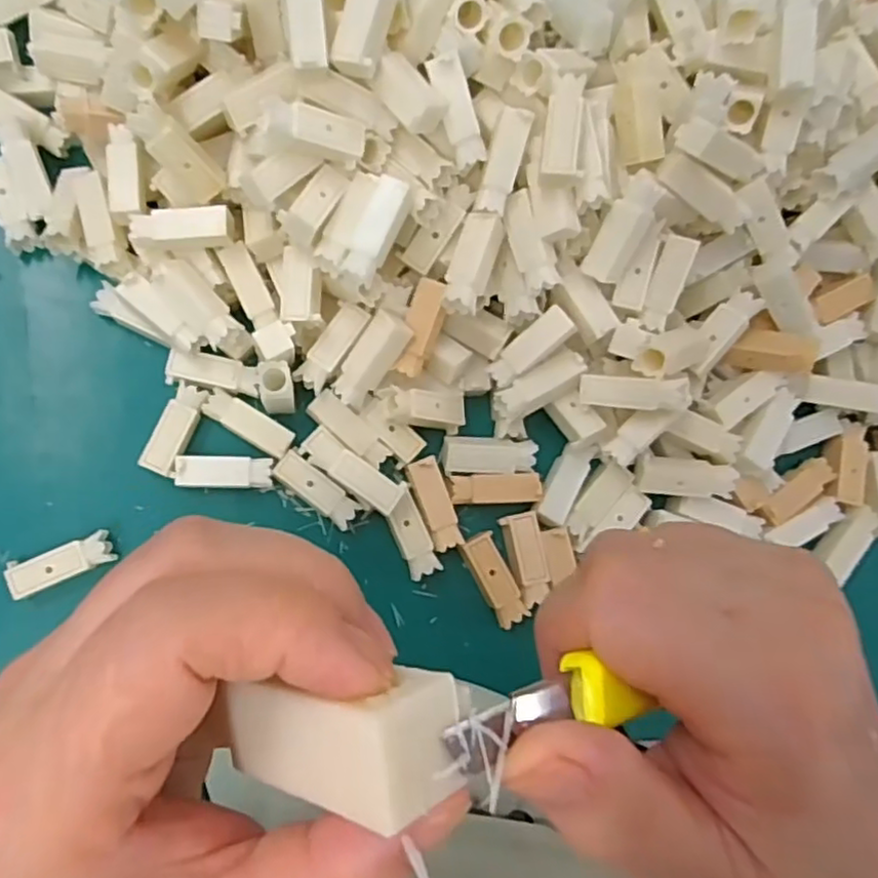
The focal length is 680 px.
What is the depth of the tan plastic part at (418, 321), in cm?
43.7
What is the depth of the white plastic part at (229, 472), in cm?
44.9
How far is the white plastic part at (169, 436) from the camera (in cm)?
44.5
